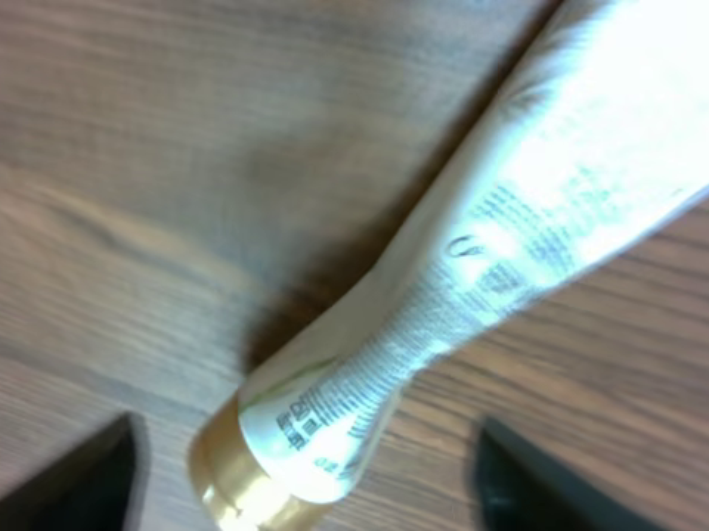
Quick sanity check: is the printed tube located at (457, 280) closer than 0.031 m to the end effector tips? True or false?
false
